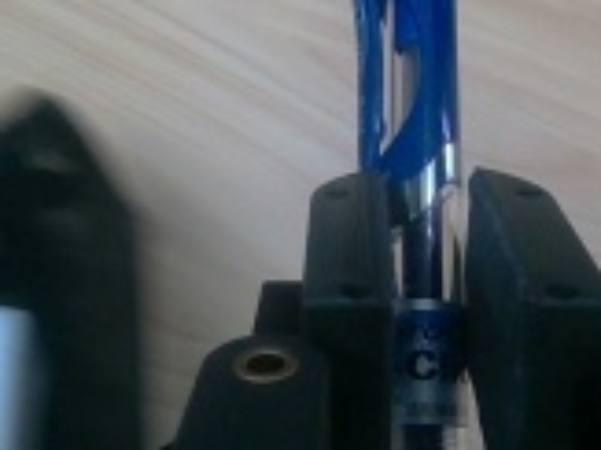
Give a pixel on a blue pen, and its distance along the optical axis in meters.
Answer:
(411, 97), 0.113 meters

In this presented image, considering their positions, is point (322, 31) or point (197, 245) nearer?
point (197, 245)

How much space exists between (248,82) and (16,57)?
86 mm

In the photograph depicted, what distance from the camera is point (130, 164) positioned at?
0.247 metres

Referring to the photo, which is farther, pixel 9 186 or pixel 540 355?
pixel 9 186

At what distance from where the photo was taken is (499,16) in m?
0.245

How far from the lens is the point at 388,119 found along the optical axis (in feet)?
0.378

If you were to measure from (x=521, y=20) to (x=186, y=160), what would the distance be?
112mm

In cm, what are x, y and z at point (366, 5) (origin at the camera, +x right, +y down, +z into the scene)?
(1.1, -3.5, 12.5)

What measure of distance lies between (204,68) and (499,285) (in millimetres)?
190

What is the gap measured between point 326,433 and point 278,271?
0.154 m

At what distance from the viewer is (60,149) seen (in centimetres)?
19.2

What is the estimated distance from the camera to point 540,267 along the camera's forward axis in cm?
8.2

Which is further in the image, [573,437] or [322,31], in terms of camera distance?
[322,31]

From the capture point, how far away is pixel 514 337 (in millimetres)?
79

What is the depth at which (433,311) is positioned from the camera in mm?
100

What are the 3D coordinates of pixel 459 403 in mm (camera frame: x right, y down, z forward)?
(20, 22, 99)

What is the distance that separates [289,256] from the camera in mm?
222
